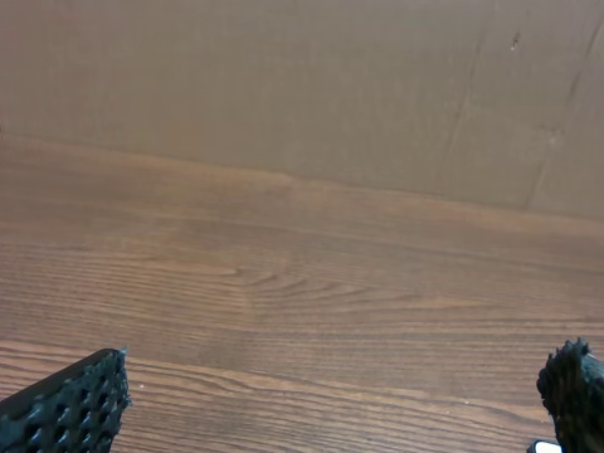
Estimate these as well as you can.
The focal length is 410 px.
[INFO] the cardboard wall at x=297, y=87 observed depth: 57.2cm
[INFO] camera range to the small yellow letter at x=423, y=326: not in this picture
